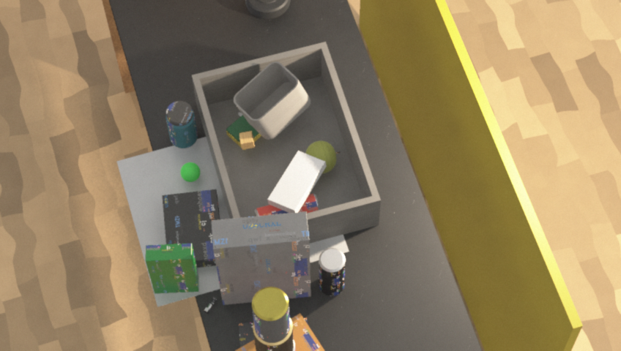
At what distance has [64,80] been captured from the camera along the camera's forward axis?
3.984 m

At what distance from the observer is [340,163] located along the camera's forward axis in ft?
9.977

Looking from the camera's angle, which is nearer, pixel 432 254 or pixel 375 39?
pixel 432 254

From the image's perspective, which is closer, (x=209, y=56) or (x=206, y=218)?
(x=206, y=218)

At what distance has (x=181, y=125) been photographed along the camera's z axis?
2.972m

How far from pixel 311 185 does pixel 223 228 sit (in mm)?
326

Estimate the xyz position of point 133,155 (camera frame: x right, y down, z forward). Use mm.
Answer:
(-488, -56, 3871)

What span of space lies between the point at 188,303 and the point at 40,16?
101.3 cm

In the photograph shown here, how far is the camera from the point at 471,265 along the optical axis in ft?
11.406

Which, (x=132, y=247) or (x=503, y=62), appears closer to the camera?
(x=132, y=247)

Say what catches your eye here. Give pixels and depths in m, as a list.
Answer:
- bin (272,100): 3.059 m
- can (271,314): 2.499 m

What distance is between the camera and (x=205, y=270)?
2932mm

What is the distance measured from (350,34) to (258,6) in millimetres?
217

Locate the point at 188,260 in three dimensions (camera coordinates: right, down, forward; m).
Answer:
(-0.241, 0.168, 2.766)

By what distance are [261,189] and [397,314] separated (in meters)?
0.404

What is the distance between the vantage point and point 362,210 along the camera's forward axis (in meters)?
2.888

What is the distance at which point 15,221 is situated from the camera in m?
3.782

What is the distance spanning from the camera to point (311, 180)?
293.2 centimetres
